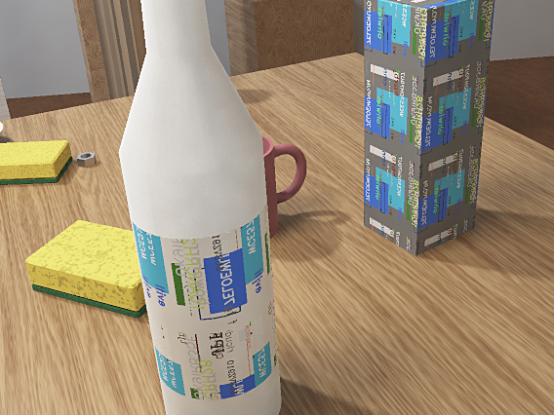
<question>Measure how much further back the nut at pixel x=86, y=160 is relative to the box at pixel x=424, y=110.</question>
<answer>10.1 inches</answer>
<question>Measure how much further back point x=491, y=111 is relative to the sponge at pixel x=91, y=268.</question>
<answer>84.4 inches</answer>
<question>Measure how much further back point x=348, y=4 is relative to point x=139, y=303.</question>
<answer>90.9 inches</answer>
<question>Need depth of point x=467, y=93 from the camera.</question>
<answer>21.7 inches</answer>
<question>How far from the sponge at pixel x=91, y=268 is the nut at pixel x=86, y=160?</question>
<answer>10.6 inches</answer>
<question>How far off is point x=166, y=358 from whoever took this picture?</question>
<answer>15.8 inches</answer>
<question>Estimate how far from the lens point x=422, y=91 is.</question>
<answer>20.5 inches</answer>
